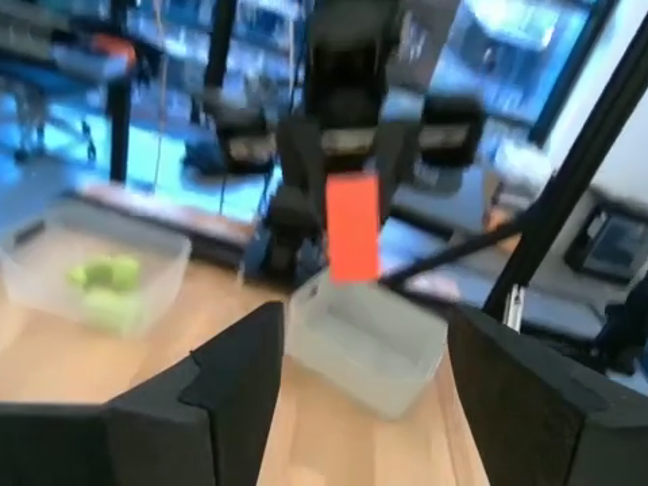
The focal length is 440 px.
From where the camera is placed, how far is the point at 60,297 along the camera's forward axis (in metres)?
0.53

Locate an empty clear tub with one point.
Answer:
(363, 343)

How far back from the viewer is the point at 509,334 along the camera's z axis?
0.276ft

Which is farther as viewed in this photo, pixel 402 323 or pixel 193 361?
pixel 402 323

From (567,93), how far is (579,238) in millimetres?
1106

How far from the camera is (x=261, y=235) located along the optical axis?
2.604 feet

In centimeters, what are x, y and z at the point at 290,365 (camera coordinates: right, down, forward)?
(-4.4, 16.2, 57.6)

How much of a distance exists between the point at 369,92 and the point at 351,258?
12.9 centimetres

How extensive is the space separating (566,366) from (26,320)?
606mm

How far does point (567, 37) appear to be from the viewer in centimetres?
308.4

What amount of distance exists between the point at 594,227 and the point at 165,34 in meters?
3.48

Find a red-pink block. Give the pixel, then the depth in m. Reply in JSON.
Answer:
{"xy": [353, 226], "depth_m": 0.263}

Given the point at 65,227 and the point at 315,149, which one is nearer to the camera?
the point at 315,149

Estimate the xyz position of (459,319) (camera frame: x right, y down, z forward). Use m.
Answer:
(0.030, 0.017, 0.096)

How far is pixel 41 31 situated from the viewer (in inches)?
68.70

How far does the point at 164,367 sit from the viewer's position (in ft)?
1.70

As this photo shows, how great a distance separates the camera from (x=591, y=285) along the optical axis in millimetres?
3243

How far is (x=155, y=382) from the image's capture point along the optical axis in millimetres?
66

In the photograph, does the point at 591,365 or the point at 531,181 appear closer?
the point at 591,365
